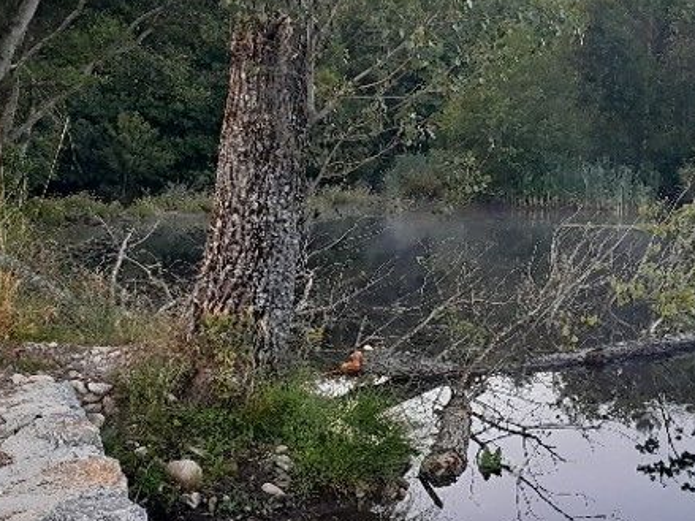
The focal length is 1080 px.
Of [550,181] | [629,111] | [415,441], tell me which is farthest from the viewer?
[629,111]

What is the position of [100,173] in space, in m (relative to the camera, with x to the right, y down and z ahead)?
(-5.65, -2.00, 24.82)

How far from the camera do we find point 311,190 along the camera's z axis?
25.9 feet

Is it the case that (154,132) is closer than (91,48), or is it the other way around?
(91,48)

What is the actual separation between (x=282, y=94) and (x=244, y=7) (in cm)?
60

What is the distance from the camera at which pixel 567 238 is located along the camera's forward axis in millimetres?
21258

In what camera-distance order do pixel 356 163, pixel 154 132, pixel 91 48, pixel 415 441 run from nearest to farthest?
pixel 415 441 → pixel 356 163 → pixel 91 48 → pixel 154 132

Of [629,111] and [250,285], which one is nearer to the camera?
[250,285]

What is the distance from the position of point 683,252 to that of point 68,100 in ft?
39.2

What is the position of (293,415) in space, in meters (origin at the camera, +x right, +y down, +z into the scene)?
(-0.34, 1.00, 6.95)

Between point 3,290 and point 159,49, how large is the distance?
42.4 feet

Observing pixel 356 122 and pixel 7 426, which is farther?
pixel 356 122

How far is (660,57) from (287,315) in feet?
103

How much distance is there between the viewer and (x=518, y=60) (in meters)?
9.09

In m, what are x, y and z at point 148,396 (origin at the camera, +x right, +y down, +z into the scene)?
(-1.20, 0.82, 6.51)

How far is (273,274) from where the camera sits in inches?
279

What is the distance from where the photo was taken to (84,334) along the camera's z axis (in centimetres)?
747

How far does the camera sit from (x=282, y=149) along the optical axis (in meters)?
6.97

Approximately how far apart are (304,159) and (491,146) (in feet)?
66.1

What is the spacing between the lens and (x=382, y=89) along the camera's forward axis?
8.41m

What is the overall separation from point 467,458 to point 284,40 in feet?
11.3

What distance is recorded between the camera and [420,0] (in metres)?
6.80

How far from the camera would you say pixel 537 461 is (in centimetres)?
833
